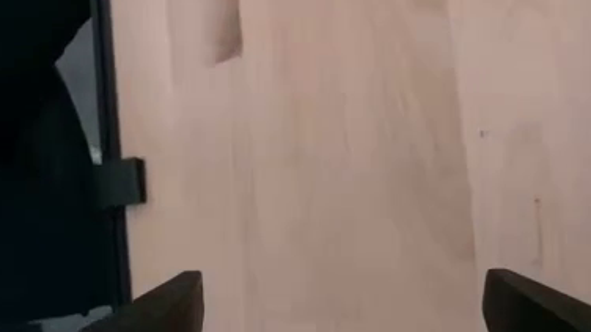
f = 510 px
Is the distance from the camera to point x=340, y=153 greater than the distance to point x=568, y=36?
yes
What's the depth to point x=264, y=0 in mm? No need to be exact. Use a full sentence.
The picture puts point x=264, y=0 at a depth of 233 mm.
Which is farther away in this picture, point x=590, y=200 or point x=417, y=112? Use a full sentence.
Of the two, point x=590, y=200 and point x=417, y=112, the farther is point x=417, y=112.
